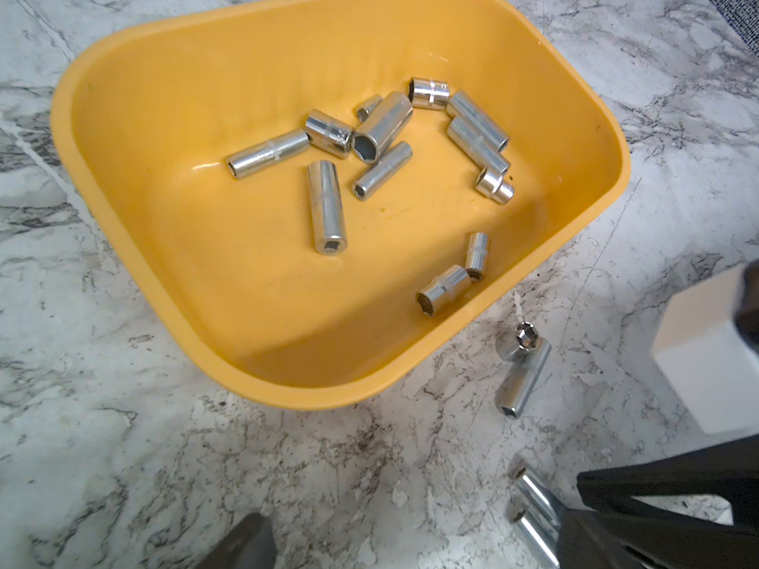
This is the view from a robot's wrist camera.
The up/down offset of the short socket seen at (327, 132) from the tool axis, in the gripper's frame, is 76 mm up.
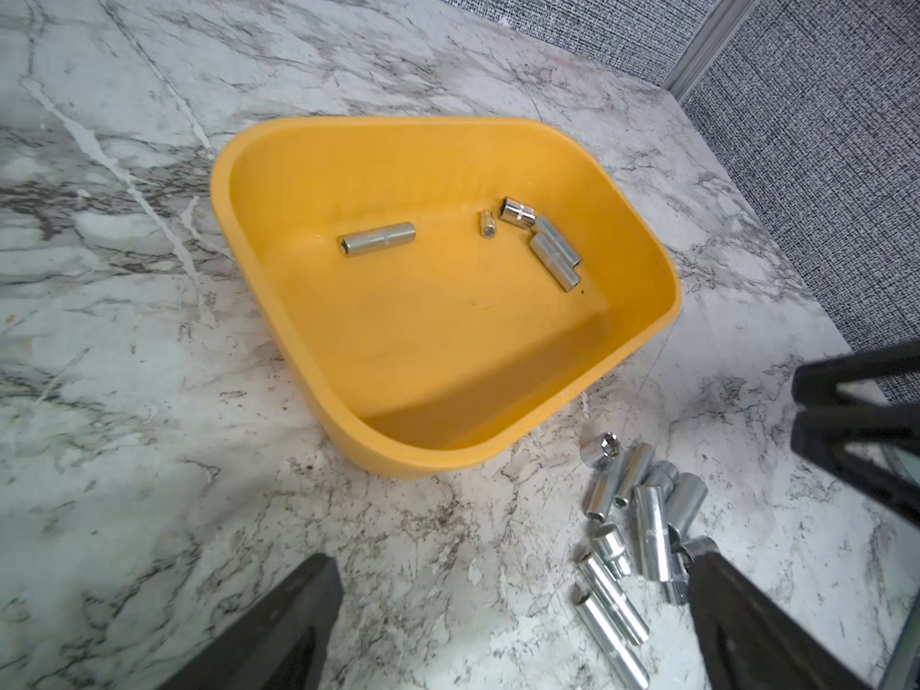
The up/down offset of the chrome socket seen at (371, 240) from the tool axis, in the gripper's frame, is 41 mm up.
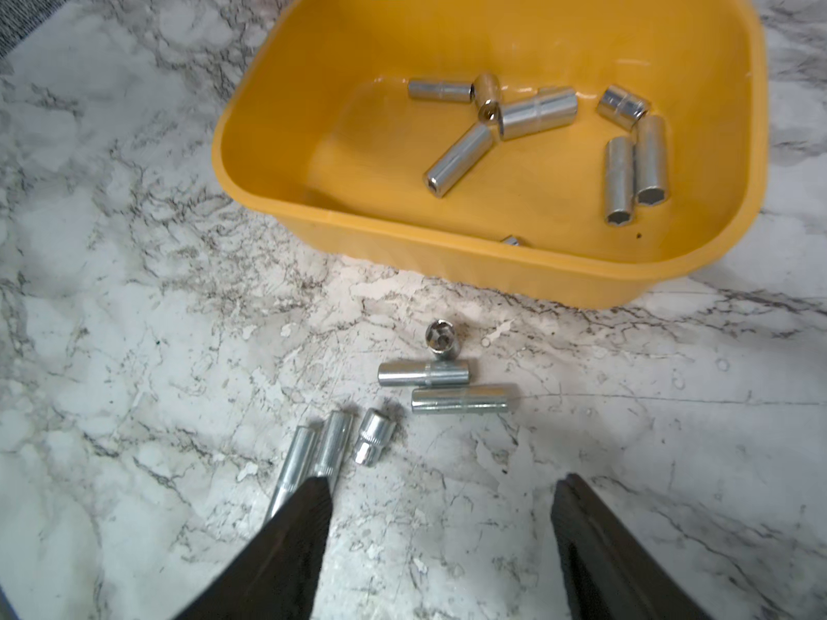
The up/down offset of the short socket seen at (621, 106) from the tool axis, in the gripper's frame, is 93 mm up.
